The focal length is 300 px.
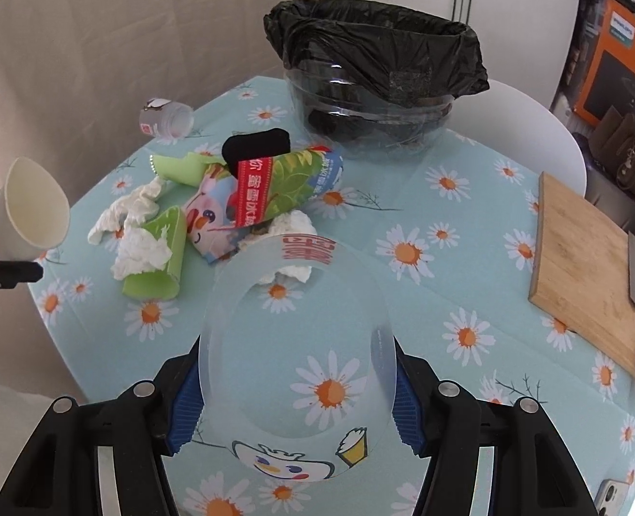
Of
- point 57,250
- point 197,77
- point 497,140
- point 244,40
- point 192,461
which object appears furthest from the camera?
point 244,40

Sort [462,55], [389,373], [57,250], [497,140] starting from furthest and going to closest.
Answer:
[497,140], [57,250], [462,55], [389,373]

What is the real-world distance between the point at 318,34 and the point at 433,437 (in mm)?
314

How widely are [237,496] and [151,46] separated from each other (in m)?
0.790

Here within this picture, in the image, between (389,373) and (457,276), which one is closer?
(389,373)

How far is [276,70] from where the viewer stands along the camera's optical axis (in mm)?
880

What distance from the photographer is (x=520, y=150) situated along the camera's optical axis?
45.2 centimetres

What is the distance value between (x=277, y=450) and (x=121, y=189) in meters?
0.415

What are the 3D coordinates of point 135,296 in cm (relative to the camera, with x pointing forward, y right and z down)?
(24.9, -17.6, 3.8)

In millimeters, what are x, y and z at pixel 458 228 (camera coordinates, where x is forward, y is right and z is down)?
(311, 161, -33)

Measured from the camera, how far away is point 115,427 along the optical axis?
5.2 centimetres

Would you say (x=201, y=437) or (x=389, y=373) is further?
(x=201, y=437)

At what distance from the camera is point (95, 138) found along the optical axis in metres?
0.471

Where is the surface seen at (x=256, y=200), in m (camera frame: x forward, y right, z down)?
(0.236, -0.050, -0.047)

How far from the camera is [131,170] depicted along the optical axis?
0.378m

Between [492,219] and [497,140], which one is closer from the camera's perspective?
[492,219]

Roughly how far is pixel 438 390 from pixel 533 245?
12.87 inches

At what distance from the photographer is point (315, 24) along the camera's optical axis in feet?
0.727

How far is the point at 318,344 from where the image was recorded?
24.1cm

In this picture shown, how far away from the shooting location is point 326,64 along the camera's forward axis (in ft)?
0.851

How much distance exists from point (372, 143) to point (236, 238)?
20.1cm

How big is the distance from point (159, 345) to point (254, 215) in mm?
147

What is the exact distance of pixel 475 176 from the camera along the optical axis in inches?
14.31
